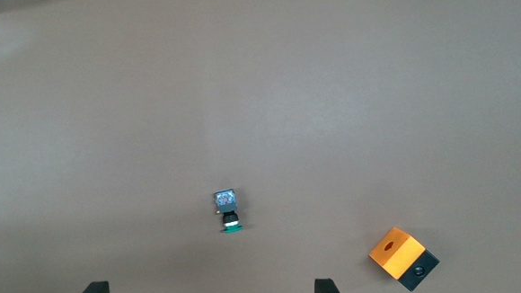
From the image, the width of the orange block at column 396, row 253 is estimated at 0.068 metres.
The camera sees the orange block at column 396, row 253 at a depth of 0.576 metres.
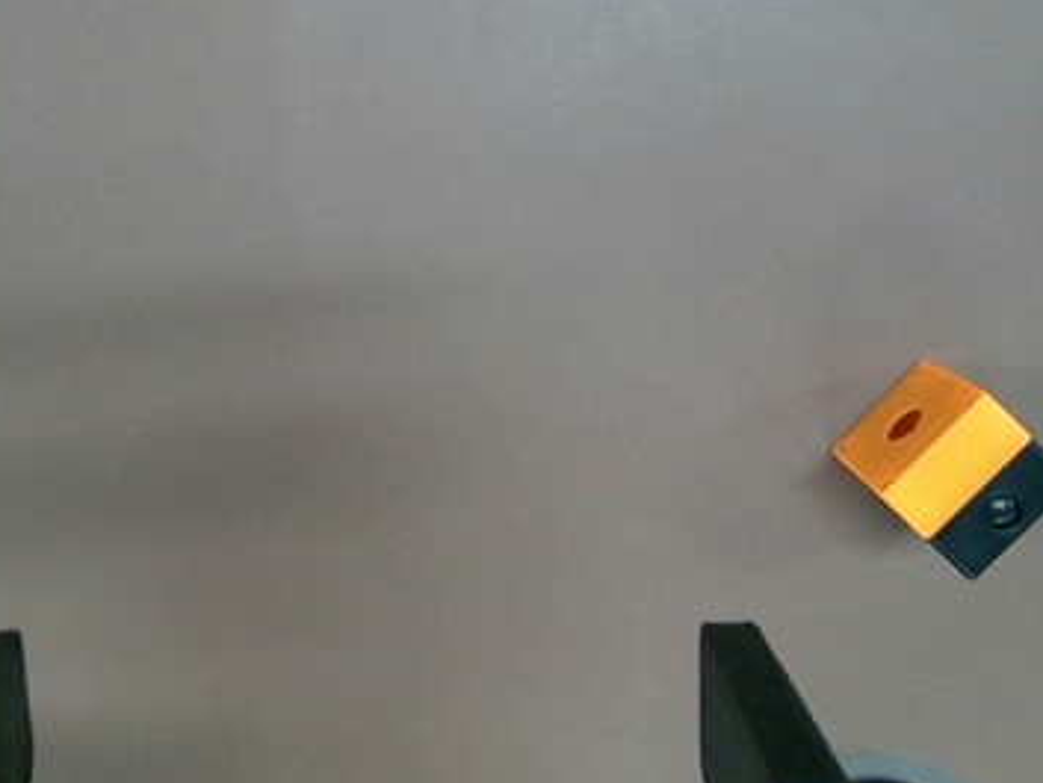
The camera sees the orange block at column 929, row 447 at a depth of 0.548 metres.
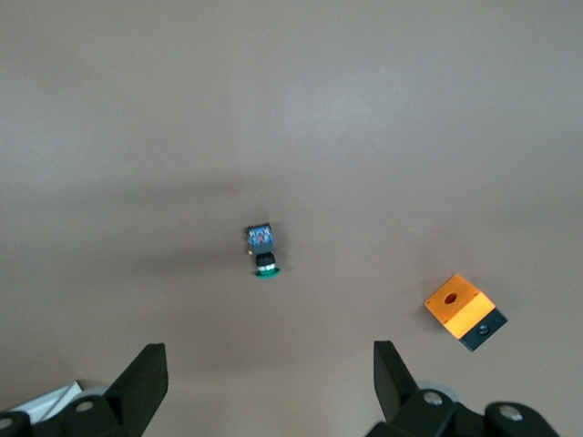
The camera sees the orange block at column 458, row 304 at a depth of 0.508 metres.
